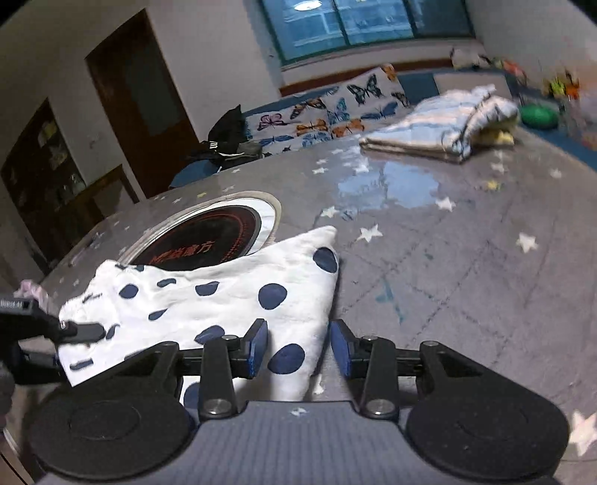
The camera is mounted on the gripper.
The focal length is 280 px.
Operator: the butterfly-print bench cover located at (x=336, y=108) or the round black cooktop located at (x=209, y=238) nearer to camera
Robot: Between the butterfly-print bench cover located at (x=336, y=108) and the round black cooktop located at (x=209, y=238), the one closer to the camera is the round black cooktop.
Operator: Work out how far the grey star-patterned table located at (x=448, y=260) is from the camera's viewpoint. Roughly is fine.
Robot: In this image, the depth of the grey star-patterned table located at (x=448, y=260) is roughly 8 inches.
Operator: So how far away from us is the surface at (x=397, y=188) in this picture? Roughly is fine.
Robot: Measured from the camera, the surface at (x=397, y=188) is 12 inches away.
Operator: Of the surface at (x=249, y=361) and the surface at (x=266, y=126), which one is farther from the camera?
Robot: Depth comparison of the surface at (x=266, y=126) and the surface at (x=249, y=361): the farther is the surface at (x=266, y=126).
